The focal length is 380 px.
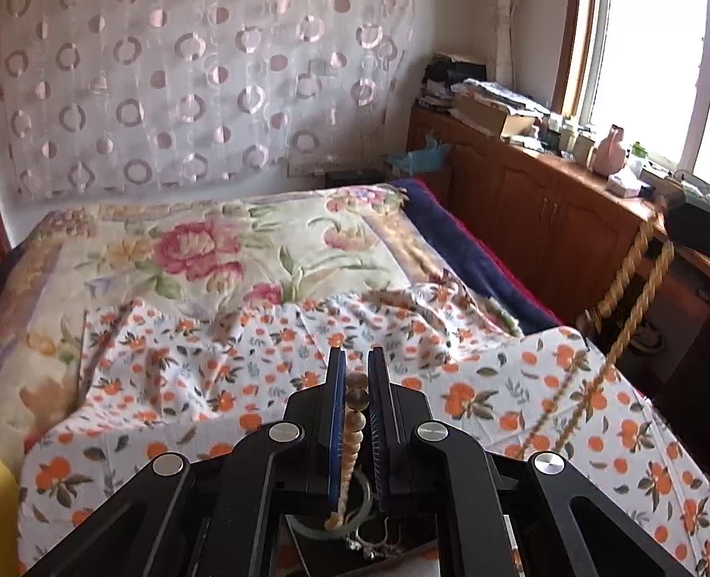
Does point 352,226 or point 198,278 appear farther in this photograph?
point 352,226

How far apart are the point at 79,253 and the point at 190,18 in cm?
125.5

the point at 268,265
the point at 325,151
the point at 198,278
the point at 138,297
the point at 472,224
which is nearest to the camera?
the point at 138,297

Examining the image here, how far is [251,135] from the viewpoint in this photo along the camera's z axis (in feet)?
5.973

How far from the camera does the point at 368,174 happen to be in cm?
213.5

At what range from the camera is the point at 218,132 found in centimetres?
173.6

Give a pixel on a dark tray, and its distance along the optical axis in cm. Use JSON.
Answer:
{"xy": [358, 558], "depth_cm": 22.8}

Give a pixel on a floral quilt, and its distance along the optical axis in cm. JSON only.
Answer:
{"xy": [210, 247], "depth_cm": 101.7}

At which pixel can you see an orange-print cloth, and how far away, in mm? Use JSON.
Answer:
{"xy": [572, 400], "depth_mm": 367}

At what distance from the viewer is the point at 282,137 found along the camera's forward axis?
1895 mm

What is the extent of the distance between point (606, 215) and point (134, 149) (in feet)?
7.042

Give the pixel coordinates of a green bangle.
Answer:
[351, 513]

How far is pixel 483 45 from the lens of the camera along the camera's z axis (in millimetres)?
1784

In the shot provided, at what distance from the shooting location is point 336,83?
1805mm

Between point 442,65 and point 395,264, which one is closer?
point 395,264

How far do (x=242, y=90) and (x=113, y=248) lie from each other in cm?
114.5

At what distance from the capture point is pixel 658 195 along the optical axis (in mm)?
1179

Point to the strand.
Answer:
(650, 295)

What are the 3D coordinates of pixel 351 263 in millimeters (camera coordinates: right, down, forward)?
(-10, -68, 1028)

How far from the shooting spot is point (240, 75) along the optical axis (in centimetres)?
160.1

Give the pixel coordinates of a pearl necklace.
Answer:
(352, 436)

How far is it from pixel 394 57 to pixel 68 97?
5.790ft

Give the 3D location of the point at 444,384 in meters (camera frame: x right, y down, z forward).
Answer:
(0.093, 0.101, 0.378)
